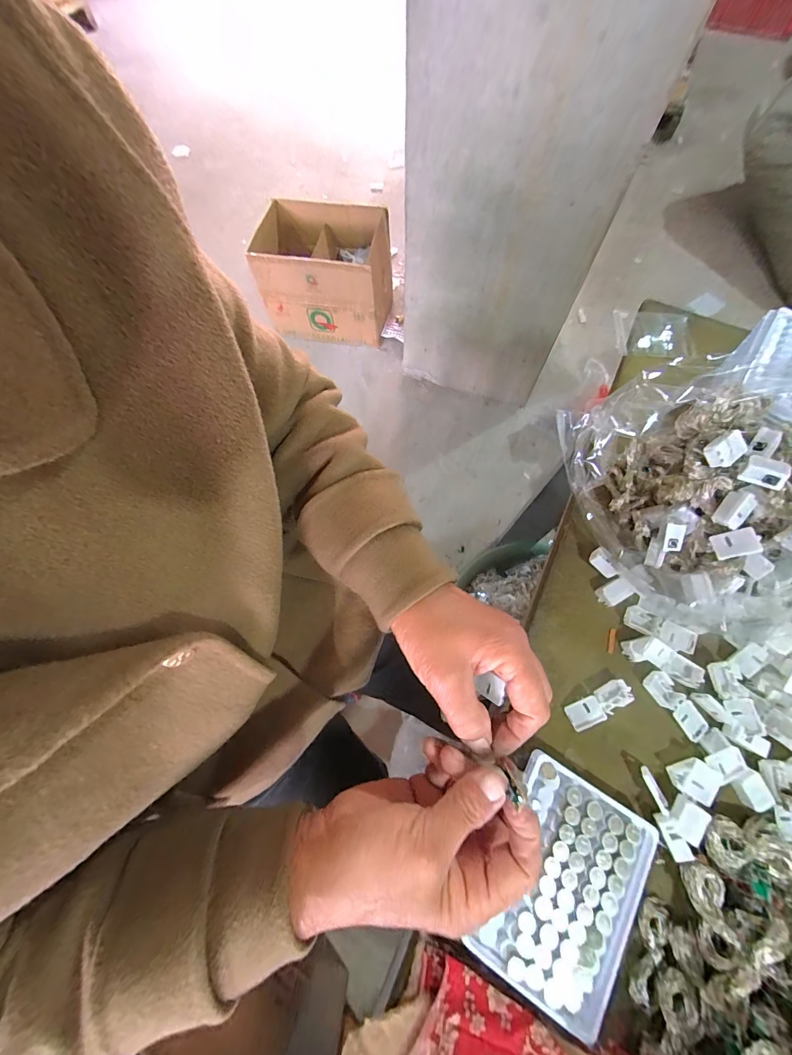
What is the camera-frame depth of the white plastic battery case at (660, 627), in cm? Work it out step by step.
Edge pixels: (625, 611), (695, 647)
Real size parallel to the image plane ~ 7.0 cm
Size in pixels = sqrt((695 - 625)**2 + (647 - 611)**2) = 79 px
Focal length ~ 360 px
Depth = focal length * real size / size in pixels = 360 * 7.0 / 79 = 31.9 cm
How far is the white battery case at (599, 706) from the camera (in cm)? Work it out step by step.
Edge pixels: (569, 722), (630, 687)
Real size parallel to the image plane ~ 5.8 cm
Size in pixels = sqrt((630 - 569)**2 + (722 - 687)**2) = 70 px
Depth = focal length * real size / size in pixels = 360 * 5.8 / 70 = 29.8 cm
